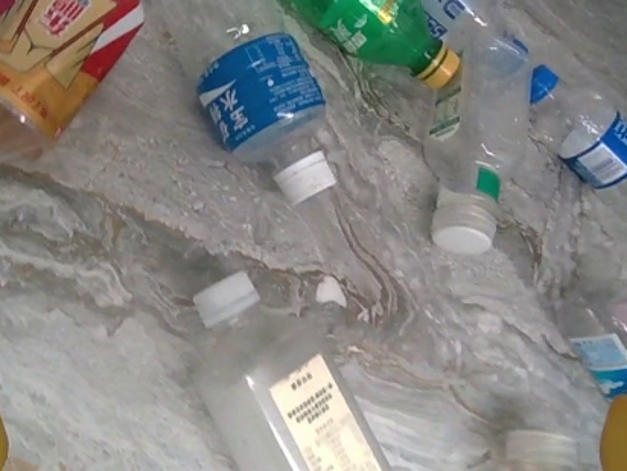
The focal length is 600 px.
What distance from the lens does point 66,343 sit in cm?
28.5

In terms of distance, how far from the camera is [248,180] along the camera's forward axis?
1.187 feet

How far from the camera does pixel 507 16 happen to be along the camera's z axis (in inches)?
21.88

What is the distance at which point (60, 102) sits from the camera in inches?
10.39

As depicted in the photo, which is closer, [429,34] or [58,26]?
[58,26]

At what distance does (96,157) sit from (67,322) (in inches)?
3.51

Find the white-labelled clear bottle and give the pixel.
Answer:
[315, 451]

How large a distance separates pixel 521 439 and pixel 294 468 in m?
0.18

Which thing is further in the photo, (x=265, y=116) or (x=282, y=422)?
(x=265, y=116)

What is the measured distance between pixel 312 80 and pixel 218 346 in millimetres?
153

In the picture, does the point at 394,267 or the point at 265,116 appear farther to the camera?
the point at 394,267

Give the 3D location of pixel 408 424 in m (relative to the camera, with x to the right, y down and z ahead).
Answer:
(0.058, 0.115, 0.373)

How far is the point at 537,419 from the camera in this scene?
0.43m

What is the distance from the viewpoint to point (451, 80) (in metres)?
0.44

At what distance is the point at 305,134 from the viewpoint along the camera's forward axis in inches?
13.39

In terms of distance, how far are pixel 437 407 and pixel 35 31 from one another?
31.4 cm

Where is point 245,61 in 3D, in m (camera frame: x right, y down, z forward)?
(-0.036, -0.093, 0.314)

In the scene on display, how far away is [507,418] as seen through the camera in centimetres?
41.6
